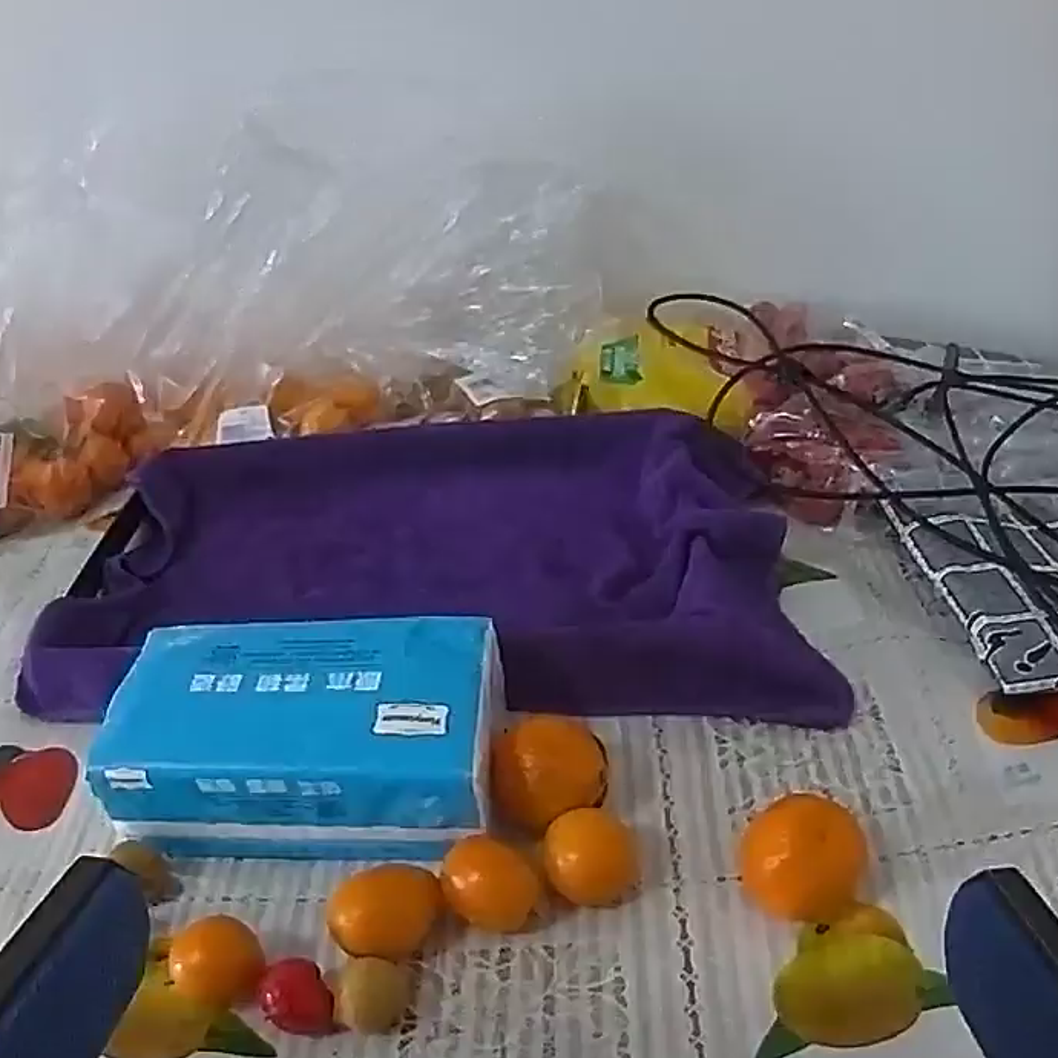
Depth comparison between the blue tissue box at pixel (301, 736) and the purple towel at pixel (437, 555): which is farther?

purple towel

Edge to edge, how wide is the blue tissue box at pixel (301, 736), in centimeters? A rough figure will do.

9

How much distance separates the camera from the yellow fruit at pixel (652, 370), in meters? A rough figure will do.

0.58

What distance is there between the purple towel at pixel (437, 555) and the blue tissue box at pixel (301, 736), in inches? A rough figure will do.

8

